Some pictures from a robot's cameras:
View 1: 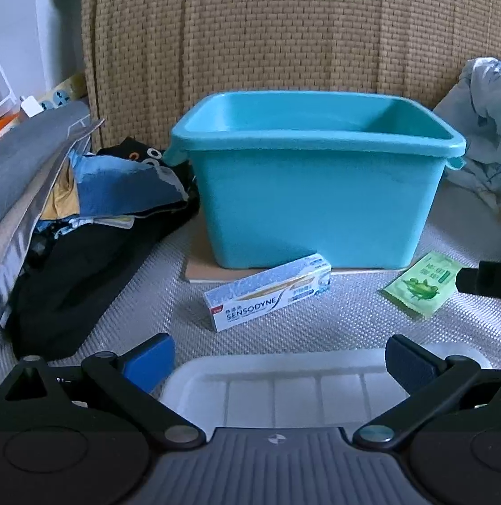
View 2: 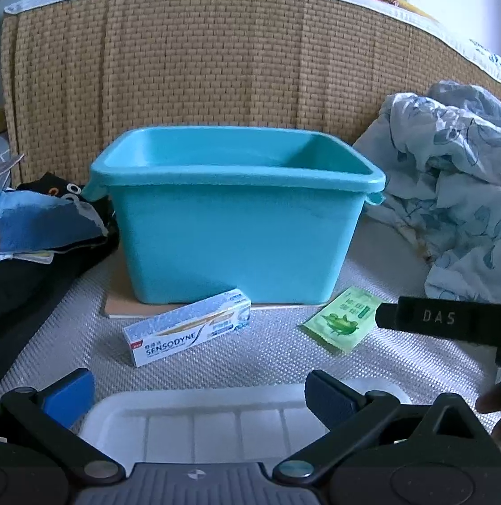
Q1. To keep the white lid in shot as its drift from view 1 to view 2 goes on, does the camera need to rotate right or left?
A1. left

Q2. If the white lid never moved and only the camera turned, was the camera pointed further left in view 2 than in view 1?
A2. no

